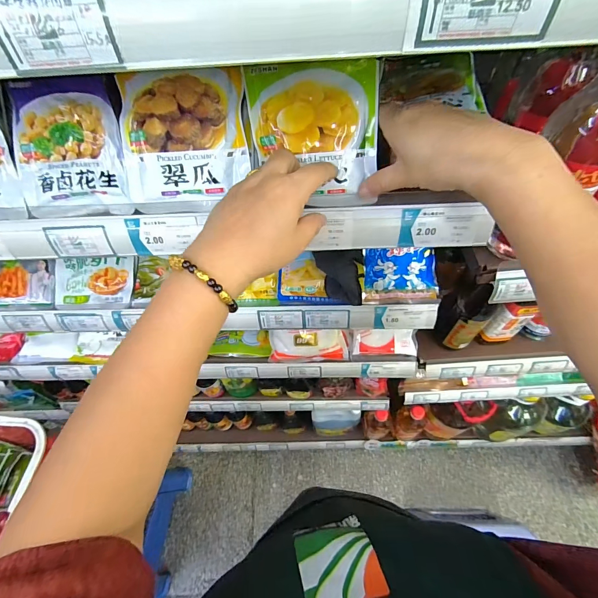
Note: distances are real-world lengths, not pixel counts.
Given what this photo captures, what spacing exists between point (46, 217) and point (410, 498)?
1303mm

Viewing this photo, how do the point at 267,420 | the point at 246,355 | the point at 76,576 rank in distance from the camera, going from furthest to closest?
the point at 267,420 > the point at 246,355 > the point at 76,576

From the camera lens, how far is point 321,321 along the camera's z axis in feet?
1.52

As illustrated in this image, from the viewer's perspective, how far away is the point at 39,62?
0.18 metres

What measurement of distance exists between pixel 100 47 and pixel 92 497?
24.8 centimetres

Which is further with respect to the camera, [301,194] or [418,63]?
[418,63]

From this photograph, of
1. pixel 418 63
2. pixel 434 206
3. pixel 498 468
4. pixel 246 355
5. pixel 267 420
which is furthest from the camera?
pixel 498 468

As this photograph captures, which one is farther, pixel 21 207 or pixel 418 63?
pixel 418 63

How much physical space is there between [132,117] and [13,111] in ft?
0.39

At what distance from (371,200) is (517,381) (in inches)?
29.30

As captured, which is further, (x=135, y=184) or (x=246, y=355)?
(x=246, y=355)

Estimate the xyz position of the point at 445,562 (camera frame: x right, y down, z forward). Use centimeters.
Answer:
(10.3, 18.5, 23.4)

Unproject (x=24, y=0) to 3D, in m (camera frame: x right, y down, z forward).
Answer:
(-0.137, -0.149, 0.166)

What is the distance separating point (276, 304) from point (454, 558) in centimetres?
31.2

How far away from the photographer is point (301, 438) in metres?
1.15

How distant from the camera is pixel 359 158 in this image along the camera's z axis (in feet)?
0.96

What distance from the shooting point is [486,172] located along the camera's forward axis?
0.699ft

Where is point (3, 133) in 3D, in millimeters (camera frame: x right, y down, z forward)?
(-265, -149, 298)

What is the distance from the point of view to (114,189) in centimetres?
31.0

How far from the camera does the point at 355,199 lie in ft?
0.99

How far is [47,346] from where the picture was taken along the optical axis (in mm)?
667

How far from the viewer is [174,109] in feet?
0.91

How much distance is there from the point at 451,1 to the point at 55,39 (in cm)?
20.2
